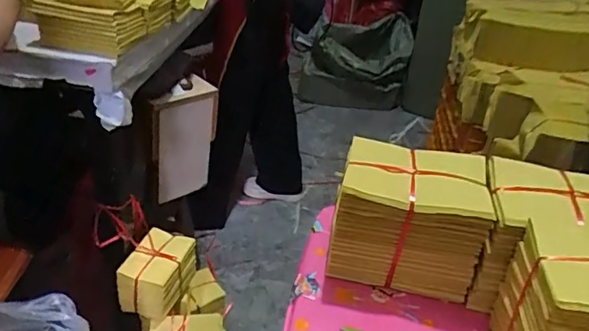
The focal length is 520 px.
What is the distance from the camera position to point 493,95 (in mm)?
1584

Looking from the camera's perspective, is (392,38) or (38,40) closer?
(38,40)

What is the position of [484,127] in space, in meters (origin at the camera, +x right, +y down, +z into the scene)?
(0.603, -0.120, 1.664)

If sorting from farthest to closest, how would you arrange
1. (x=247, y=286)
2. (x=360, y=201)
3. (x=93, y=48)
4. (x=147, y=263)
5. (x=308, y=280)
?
(x=247, y=286) > (x=147, y=263) > (x=93, y=48) > (x=308, y=280) > (x=360, y=201)

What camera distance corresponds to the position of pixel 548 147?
1.354m

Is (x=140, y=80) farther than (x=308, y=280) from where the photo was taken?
Yes

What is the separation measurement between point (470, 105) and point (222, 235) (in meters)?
0.967

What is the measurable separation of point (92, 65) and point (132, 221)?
42.1 centimetres

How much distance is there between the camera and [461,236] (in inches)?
21.52

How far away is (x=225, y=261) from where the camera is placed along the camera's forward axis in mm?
1751

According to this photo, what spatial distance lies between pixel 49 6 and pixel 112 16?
0.478 feet

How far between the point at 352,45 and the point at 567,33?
102.0 cm

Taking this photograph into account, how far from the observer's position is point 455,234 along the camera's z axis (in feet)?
1.792

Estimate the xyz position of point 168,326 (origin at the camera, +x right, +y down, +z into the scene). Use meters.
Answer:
(-0.284, 0.362, 1.160)

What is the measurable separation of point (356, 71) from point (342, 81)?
0.137 metres

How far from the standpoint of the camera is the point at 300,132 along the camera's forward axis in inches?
92.95

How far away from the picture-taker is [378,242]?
57.4 centimetres

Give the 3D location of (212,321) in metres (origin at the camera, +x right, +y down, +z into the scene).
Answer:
(-0.188, 0.358, 1.188)

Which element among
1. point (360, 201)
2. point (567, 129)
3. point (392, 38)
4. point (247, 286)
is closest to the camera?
point (360, 201)

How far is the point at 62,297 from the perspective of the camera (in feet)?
2.826

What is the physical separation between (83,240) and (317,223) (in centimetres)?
78.1

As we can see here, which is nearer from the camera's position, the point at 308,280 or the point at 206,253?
the point at 308,280

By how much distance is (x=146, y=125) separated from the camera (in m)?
1.368
